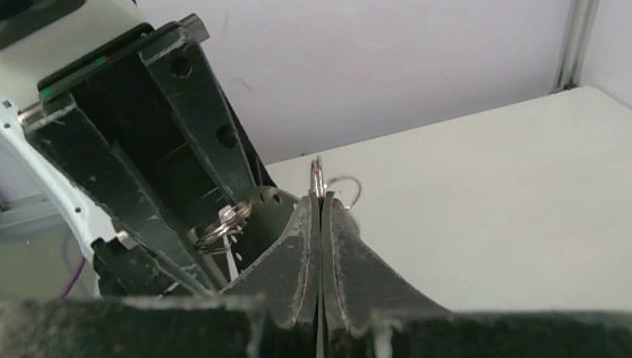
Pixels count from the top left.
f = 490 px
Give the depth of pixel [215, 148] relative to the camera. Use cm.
19.4 cm
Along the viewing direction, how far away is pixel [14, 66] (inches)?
6.6 in
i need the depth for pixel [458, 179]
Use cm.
71.7 cm
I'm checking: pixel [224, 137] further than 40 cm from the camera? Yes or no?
no
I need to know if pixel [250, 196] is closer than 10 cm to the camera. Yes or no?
no
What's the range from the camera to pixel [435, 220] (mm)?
660 mm
